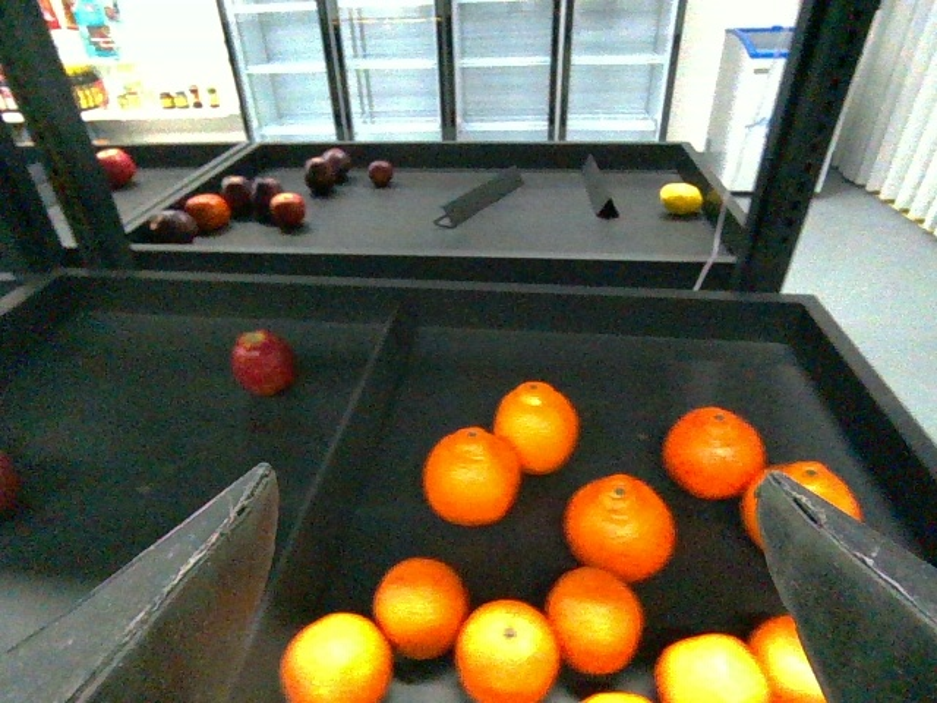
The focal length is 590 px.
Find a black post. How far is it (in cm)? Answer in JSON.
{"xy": [830, 32], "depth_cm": 67.9}
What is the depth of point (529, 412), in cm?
63.4
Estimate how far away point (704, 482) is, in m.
0.586
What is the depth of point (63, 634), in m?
0.063
